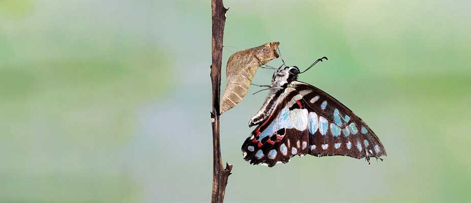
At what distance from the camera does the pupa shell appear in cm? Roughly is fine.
20cm.

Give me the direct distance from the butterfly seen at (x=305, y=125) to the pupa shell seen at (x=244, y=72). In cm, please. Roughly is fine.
4cm.

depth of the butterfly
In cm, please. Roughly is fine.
23cm.

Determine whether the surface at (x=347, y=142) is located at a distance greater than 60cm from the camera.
No.

